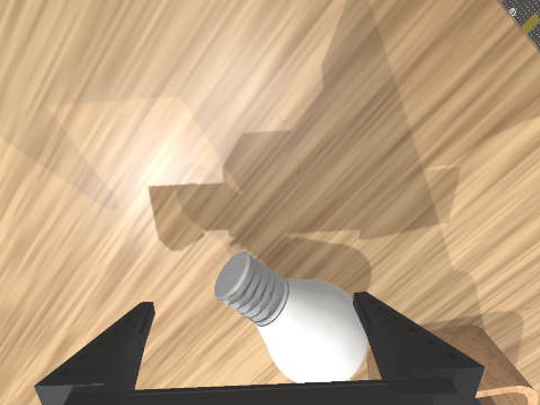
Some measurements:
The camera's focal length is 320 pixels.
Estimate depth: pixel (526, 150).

around 17 cm

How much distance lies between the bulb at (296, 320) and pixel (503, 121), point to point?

around 13 cm

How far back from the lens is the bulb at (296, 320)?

around 15 cm

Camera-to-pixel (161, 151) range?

around 15 cm

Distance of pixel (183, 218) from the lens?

around 17 cm

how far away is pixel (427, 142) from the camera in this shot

around 16 cm

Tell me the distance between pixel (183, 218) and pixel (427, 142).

around 13 cm

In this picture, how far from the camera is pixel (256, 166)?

around 16 cm

